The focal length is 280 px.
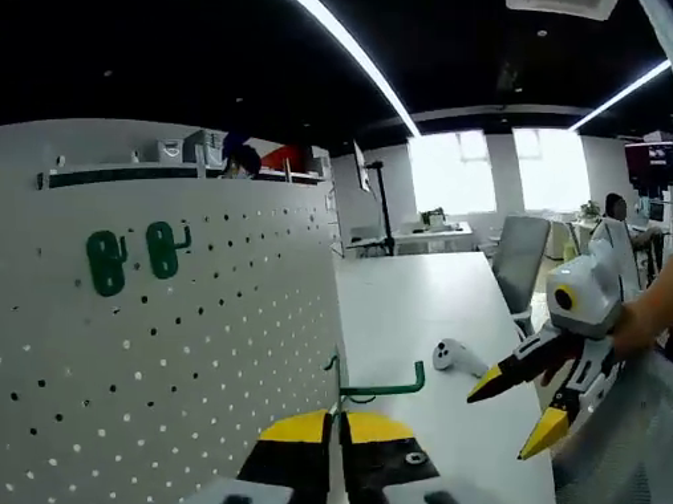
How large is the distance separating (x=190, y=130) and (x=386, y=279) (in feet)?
9.823

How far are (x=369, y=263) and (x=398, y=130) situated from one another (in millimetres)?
4346

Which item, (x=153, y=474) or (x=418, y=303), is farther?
(x=418, y=303)

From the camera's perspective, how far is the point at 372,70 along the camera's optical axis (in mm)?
2509

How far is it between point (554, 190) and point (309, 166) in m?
4.865

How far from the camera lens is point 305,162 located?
4622 mm

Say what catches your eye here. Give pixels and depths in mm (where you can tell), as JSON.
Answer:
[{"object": "white pegboard mounting plate", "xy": [169, 394], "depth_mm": 175}, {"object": "green hook assembly", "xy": [384, 390]}]

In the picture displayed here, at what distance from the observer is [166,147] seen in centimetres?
212.3

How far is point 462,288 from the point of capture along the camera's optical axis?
101.2 centimetres

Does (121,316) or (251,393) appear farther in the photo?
(251,393)

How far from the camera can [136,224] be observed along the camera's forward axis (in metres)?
0.169

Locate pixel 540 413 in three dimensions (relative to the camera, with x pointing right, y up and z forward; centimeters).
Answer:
(32.8, -24.2, 29.9)

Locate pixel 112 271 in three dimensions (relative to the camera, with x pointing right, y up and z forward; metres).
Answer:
(-0.155, -0.009, 0.148)

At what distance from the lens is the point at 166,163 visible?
2125 mm

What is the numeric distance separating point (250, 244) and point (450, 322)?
63.0cm

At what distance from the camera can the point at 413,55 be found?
9.010ft

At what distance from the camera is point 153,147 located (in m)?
2.376

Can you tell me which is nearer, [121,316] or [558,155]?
[121,316]
